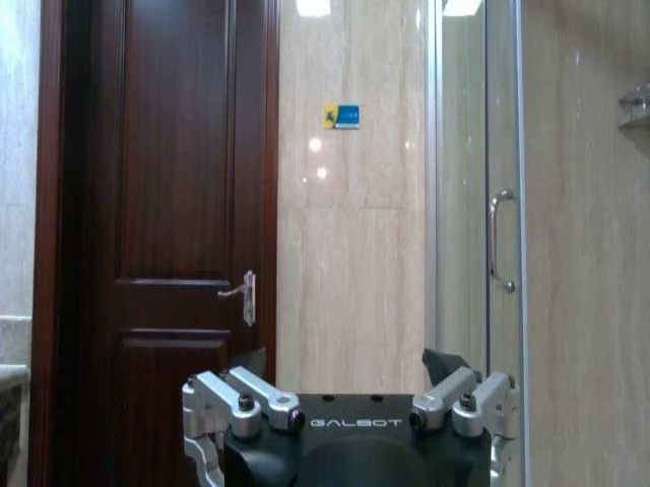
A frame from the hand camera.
### How much distance separates the camera from the spot at pixel (380, 305), in m? Just the number.
1.110

### i need the depth for the spot at pixel (288, 97)
Answer in m. Just the number.
1.154

### Check whether the distance from the camera to the spot at pixel (393, 378) exceeds 0.47 metres.
yes

